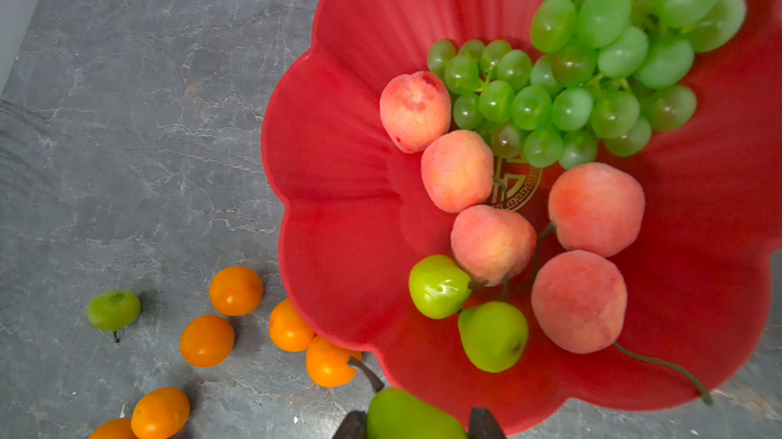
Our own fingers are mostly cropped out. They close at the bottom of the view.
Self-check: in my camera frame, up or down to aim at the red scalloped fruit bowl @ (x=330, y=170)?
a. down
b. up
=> b
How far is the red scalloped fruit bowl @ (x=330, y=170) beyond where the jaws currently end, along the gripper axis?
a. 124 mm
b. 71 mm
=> a
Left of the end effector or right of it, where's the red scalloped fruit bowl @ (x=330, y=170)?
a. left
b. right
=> a
